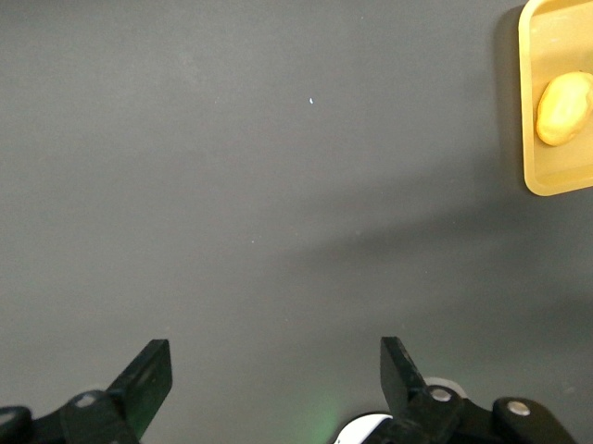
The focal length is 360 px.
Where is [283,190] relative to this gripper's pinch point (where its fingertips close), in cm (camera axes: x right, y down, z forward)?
(-1.4, -11.5, 36.2)

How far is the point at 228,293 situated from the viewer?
57.3cm

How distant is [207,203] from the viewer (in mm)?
528

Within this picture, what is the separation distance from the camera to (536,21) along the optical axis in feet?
1.527

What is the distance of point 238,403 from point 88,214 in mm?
407

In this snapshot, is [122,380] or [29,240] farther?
[29,240]

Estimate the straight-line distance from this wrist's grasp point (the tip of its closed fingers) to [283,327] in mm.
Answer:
444

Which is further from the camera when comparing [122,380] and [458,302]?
[458,302]

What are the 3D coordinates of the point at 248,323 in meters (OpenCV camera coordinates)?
(-0.083, 0.160, 0.590)

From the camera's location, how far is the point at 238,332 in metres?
0.595

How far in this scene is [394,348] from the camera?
137 mm

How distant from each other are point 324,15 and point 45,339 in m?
0.658

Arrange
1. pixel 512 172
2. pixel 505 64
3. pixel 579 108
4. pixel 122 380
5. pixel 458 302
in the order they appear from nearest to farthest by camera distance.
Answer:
pixel 122 380
pixel 579 108
pixel 505 64
pixel 512 172
pixel 458 302

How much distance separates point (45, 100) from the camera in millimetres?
480

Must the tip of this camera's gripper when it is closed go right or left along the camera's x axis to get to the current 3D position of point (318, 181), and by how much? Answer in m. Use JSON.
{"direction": "right", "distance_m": 0.038}

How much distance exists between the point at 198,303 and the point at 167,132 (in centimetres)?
26.8

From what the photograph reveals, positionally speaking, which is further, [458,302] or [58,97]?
[458,302]

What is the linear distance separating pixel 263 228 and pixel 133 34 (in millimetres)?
310

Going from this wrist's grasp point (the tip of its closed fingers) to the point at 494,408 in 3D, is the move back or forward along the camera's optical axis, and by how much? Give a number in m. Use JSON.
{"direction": "back", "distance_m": 0.062}

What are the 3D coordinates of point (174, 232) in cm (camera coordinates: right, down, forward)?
(-18.8, 1.0, 54.1)

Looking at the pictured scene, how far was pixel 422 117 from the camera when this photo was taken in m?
0.502

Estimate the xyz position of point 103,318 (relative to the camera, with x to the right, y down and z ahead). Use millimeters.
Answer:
(-319, 151, 579)

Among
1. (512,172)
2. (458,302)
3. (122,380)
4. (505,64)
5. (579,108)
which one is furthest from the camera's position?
(458,302)

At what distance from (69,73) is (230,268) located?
1.130ft

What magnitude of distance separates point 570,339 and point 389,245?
0.375 m

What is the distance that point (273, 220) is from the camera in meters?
0.540

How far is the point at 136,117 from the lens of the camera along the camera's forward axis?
0.490m
